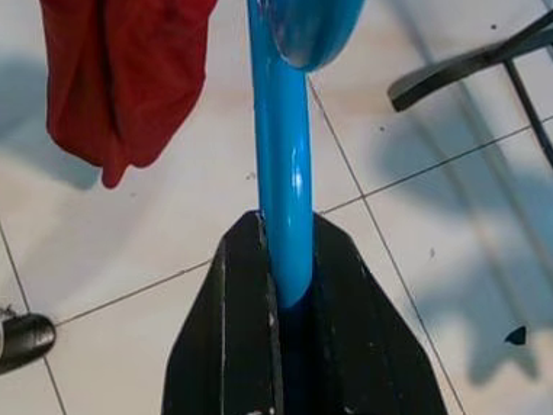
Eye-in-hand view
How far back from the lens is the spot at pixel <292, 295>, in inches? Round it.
3
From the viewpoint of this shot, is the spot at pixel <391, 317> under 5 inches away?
Yes
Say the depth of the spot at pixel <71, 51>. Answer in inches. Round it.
16
